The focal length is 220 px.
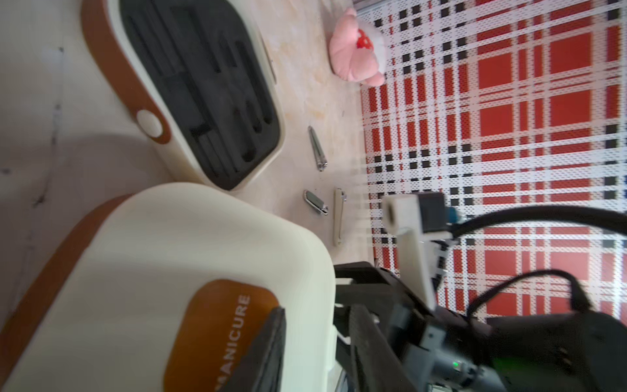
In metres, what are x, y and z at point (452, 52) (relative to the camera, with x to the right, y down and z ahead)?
(0.354, -0.344, 0.570)

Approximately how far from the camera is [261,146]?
16.3 centimetres

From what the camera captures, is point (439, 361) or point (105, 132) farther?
point (439, 361)

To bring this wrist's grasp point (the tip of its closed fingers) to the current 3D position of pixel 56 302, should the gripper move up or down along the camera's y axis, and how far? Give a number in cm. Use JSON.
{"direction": "up", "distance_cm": 2.1}

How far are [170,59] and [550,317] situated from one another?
0.277m

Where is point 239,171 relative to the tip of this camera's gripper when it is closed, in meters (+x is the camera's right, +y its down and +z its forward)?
(-0.049, -0.064, 0.048)

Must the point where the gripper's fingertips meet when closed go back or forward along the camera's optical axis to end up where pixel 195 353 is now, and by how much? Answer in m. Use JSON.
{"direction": "back", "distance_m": 0.017}

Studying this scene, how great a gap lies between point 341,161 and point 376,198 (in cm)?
33.8

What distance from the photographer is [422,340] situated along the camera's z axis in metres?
0.149

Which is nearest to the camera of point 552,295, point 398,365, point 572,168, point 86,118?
point 398,365

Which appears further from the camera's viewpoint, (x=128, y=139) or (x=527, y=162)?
(x=527, y=162)

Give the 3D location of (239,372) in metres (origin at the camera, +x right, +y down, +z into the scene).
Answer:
(-0.021, 0.046, 0.061)

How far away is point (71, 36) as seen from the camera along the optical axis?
0.272 ft

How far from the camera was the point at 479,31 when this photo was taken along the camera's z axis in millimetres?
544

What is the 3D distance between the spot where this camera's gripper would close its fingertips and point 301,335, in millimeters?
15

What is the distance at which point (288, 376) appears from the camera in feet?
0.316

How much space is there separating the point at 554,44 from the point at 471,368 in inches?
27.22

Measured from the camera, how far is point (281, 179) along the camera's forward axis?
212 mm

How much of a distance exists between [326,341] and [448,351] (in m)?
0.114

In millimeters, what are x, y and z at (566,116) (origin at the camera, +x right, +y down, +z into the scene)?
(575, -165, 502)

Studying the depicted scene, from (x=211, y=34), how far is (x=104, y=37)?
6.0 centimetres

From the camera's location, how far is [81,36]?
0.085 metres

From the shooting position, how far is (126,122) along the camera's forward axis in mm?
98

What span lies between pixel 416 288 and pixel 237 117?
0.604 feet

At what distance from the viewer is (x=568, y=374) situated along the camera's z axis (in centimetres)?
12.8

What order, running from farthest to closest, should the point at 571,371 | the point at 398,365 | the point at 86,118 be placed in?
the point at 571,371, the point at 86,118, the point at 398,365

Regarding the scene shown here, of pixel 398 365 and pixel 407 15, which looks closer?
pixel 398 365
